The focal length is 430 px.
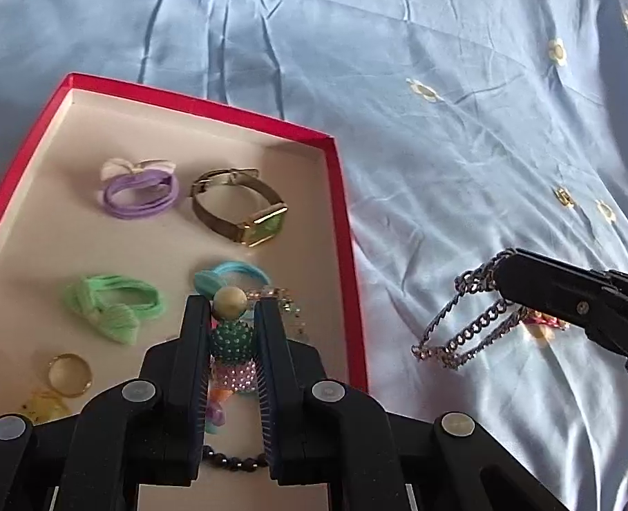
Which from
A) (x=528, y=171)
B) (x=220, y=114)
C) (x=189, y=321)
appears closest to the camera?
(x=189, y=321)

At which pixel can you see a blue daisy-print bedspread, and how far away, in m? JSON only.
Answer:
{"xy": [319, 39], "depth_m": 0.459}

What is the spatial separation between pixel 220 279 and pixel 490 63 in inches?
21.14

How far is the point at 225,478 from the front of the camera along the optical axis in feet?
0.60

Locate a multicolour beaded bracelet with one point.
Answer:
(229,344)

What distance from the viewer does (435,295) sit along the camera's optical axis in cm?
30.7

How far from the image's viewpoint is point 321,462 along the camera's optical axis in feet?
0.24

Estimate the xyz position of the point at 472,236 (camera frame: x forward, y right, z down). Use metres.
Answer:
(0.368, 0.145, -0.013)

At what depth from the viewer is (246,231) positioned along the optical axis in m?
0.25

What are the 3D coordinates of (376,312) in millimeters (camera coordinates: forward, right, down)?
(277, 42, 38)

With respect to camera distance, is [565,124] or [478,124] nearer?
[478,124]

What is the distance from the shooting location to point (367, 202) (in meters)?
0.35

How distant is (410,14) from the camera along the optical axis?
50.6cm

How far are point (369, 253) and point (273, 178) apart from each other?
0.296ft

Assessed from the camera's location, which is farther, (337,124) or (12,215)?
(337,124)

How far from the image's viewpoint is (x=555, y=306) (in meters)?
0.15

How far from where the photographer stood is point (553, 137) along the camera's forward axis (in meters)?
0.58

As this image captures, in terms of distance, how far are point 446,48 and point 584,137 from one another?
0.32 metres

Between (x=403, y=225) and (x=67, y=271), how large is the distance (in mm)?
253

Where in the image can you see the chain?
[465, 336]

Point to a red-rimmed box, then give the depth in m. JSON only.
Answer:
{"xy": [343, 231], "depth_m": 0.279}
